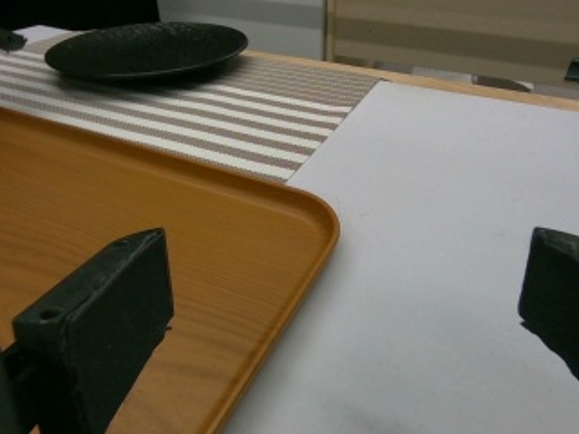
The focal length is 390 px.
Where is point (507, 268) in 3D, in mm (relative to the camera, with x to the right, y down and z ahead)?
(109, 26, 189)

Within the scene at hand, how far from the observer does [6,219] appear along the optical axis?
0.735 ft

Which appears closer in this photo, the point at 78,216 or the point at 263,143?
the point at 78,216

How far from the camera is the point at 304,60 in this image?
0.51 metres

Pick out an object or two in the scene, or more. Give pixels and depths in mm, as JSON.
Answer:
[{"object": "white tabletop", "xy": [473, 225], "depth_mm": 217}]

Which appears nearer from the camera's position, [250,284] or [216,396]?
[216,396]

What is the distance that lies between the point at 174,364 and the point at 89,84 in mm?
346

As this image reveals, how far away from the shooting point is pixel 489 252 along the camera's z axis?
0.20 metres

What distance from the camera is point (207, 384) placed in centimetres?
14.5

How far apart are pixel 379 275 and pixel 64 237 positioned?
0.16 meters

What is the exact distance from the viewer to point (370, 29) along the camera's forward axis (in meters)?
1.36

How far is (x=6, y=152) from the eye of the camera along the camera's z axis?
11.24 inches

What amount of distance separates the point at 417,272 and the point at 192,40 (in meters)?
0.41

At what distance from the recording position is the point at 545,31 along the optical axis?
1.12m

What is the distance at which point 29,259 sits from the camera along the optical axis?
0.20 metres

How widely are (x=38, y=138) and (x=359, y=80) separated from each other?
287 mm

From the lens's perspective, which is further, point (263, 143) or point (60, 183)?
point (263, 143)

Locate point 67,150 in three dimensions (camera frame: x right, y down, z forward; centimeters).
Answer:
(-15.6, -4.7, 28.6)
